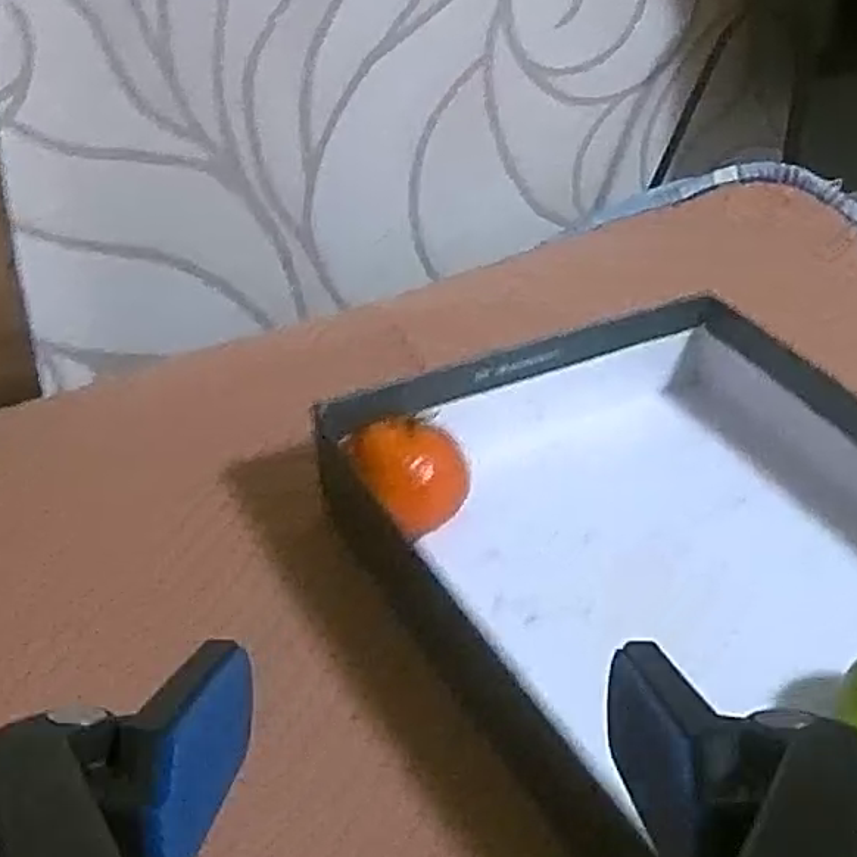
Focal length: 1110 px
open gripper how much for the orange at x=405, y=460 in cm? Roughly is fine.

3

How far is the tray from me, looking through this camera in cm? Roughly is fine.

39

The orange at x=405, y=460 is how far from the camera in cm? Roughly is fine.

35

